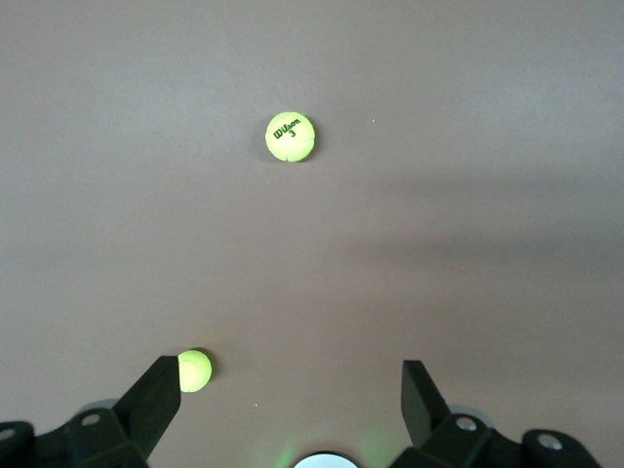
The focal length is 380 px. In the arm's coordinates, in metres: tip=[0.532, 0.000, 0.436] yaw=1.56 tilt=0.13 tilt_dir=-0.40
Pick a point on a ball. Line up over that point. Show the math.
Ball: at (289, 136)
Going straight down, the gripper lands at: (322, 219)
Gap right in the picture ≈ -0.040 m
Gap up in the picture ≈ 0.123 m
Picture right, in the arm's axes = (cos(yaw), sin(yaw)) = (cos(1.56), sin(1.56)) = (0.011, 1.000)
Picture up, in the arm's axes = (-sin(yaw), cos(yaw)) = (-1.000, 0.011)
Move = gap right × picture right + gap up × picture up = -0.040 × (0.011, 1.000) + 0.123 × (-1.000, 0.011) = (-0.123, -0.039) m
Target = tip + move = (0.532, 0.000) + (-0.123, -0.039) = (0.409, -0.039) m
Distance to move = √((-0.123)² + (-0.039)²) = 0.129 m
Already lined up (within 0.02 m)? 0.129 ≥ 0.02, so no
